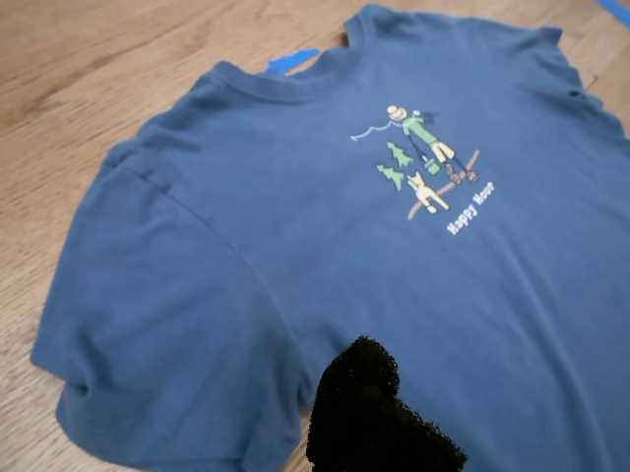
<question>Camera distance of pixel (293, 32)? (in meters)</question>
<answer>0.380 meters or so.</answer>
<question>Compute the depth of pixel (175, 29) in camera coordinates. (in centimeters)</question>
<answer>34.8 centimeters, roughly.</answer>
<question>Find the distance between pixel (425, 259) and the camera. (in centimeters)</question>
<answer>28.7 centimeters, roughly.</answer>
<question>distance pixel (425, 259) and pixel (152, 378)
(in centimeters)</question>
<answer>Around 21.9 centimeters, point to point.</answer>
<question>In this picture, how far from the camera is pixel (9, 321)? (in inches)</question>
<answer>Depth: 8.7 inches.</answer>
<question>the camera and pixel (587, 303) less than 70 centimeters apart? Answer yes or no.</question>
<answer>Yes</answer>
